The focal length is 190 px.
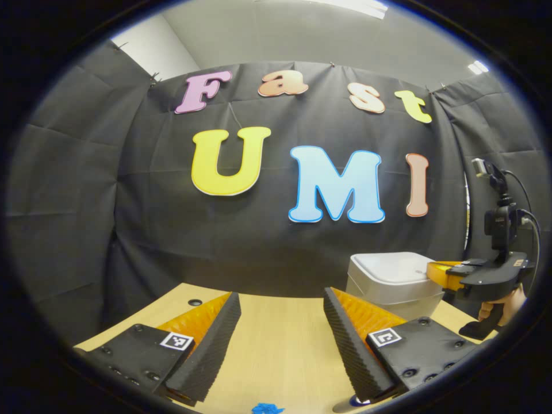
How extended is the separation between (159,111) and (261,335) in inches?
54.13

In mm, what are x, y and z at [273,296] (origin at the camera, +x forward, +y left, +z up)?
(736, 10, -459)

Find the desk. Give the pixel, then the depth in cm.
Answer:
[279, 345], 38.9 cm

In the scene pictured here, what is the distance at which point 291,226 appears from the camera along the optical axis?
29.09 inches

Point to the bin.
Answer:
(394, 296)

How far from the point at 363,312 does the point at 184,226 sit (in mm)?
825

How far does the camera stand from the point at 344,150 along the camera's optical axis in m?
0.74

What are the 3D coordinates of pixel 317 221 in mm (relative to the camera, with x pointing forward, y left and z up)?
(731, -170, -64)

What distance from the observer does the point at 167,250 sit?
30.29 inches

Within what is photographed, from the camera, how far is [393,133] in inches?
29.01

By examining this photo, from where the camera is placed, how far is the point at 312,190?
727mm

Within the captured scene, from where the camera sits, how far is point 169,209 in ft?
2.53

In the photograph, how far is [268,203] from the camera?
74.8 cm

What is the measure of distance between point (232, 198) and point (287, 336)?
63.0 cm

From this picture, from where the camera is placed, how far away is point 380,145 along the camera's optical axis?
2.419ft

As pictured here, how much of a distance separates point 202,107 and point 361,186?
924 millimetres

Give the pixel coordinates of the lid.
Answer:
(391,267)
